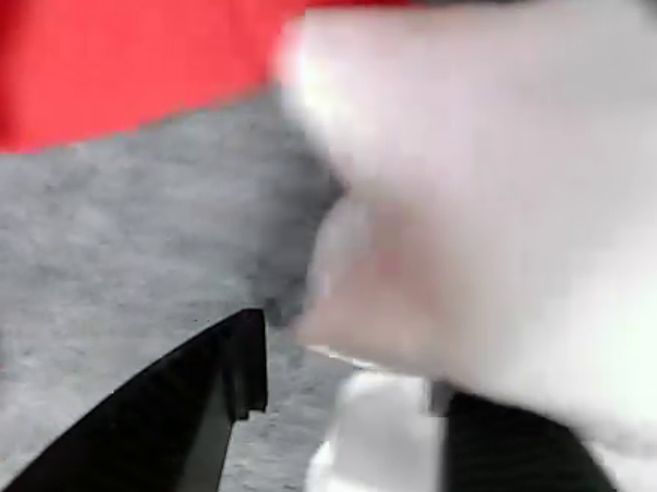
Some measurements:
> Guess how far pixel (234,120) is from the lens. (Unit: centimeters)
9.2 cm from the camera.
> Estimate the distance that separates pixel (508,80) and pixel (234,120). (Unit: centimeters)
About 3.6 cm apart.
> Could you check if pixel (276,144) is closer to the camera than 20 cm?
yes
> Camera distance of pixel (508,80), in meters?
0.081 m from the camera.
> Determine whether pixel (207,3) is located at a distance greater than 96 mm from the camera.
no
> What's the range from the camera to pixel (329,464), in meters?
Depth: 0.160 m.
